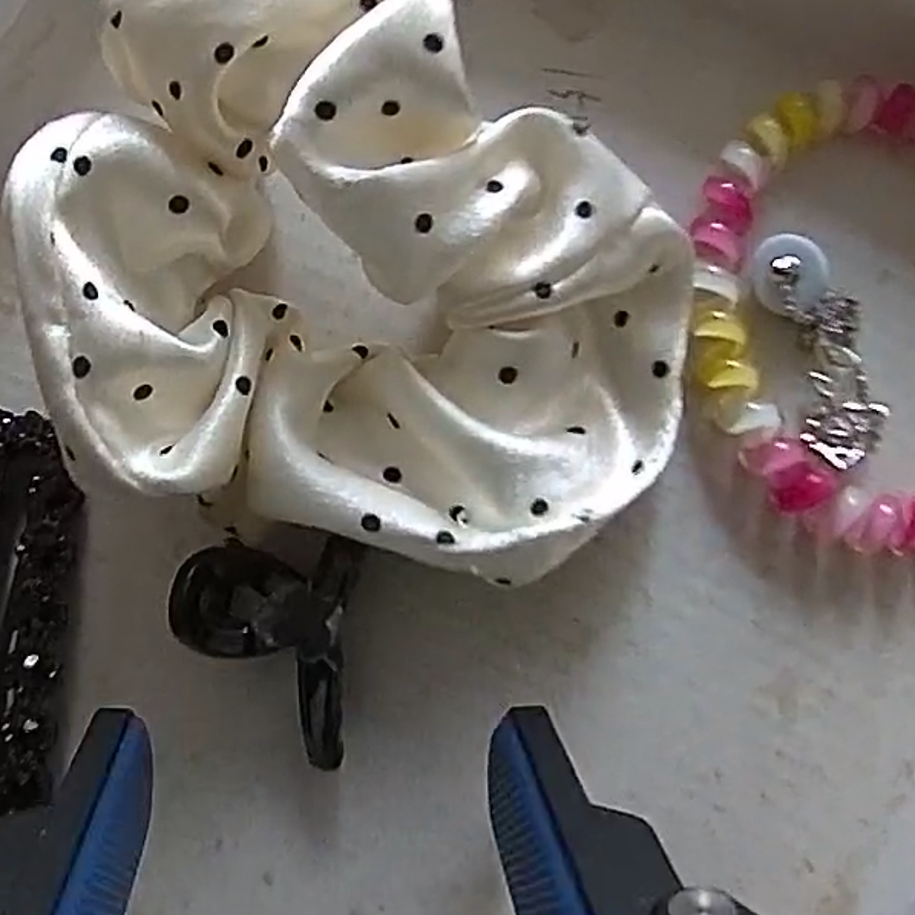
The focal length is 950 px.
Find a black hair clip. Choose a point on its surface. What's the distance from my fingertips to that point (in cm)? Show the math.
Where the fingertips would meet: pixel (325, 760), depth ≈ 12.9 cm
Black hair clip: pixel (242, 598), depth ≈ 13.4 cm
Ahead = object depth − fingertip depth = 13.4 − 12.9 = 0.5 cm
Right of the fingertips ≈ -1.2 cm
Down from the fingertips ≈ -2.3 cm
Straight-line distance = √(ahead² + right² + down²) = √(0.5² + (-1.2)² + (-2.3)²) = 2.6 cm
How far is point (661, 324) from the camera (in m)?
0.12
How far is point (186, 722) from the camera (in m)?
0.15
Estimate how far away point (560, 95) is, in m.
0.14
